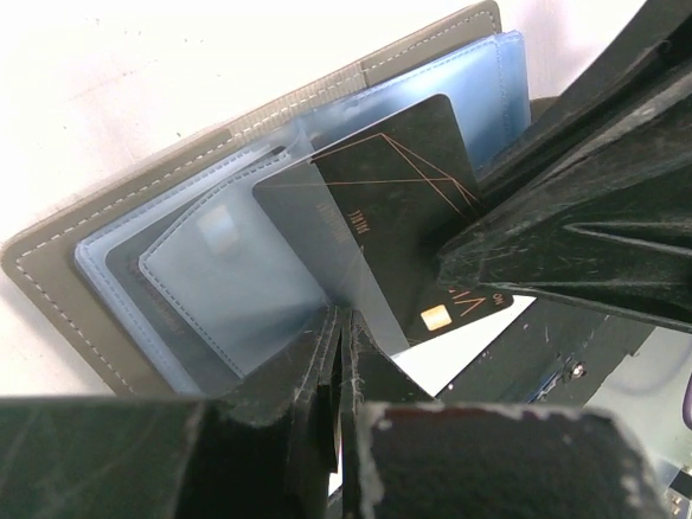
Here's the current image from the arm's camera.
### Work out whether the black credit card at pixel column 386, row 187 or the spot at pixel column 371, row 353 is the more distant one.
the black credit card at pixel column 386, row 187

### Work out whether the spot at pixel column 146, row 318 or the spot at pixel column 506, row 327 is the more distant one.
the spot at pixel column 506, row 327

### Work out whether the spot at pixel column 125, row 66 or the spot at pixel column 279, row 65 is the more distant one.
the spot at pixel column 279, row 65

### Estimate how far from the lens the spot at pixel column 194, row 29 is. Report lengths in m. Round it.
0.11 m

